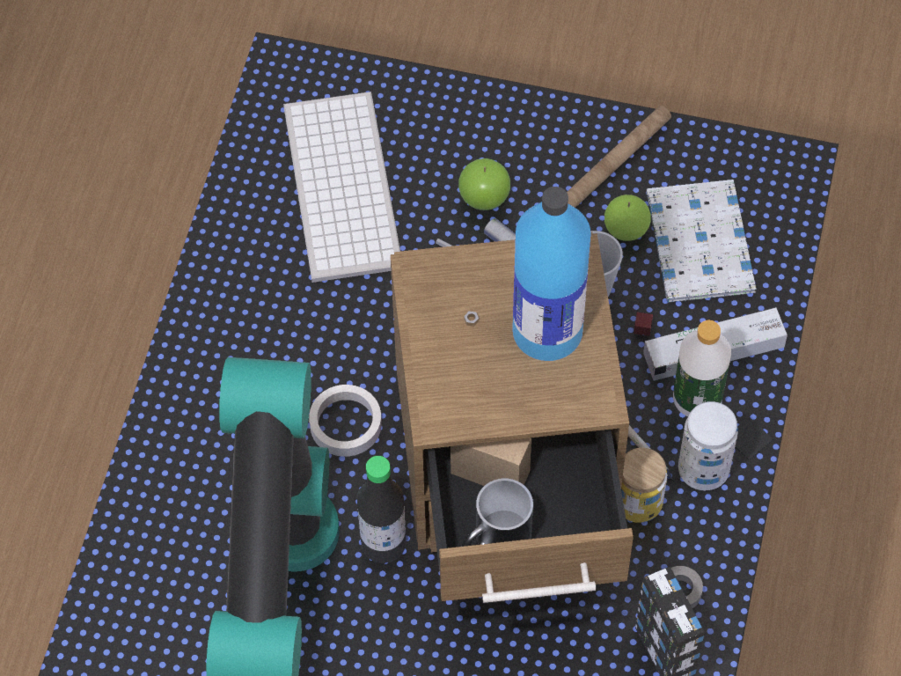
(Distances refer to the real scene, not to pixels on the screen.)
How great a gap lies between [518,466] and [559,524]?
4.39 inches

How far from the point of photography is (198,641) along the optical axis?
3220 millimetres

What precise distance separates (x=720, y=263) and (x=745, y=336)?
0.451ft

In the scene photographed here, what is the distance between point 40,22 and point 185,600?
1.843m

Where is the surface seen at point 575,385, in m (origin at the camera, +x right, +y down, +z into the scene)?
(0.155, 0.058, 3.051)

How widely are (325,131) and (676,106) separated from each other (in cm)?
123.9

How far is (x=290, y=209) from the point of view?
3.541 meters

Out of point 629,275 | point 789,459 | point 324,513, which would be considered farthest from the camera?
point 789,459

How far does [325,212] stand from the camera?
352.1cm

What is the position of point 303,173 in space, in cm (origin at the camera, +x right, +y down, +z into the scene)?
(-21.2, -23.6, 355.0)

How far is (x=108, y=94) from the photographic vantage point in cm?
467.8

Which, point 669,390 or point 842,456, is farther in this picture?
point 842,456

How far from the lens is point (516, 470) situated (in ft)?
10.066

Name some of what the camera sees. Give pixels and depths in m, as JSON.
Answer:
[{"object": "jar", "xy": [707, 445], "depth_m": 3.204}]

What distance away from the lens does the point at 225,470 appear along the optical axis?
334.0 centimetres

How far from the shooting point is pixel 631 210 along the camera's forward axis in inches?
136.43

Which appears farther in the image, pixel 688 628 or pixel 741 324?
pixel 741 324

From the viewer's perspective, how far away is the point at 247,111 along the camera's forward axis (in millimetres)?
3623
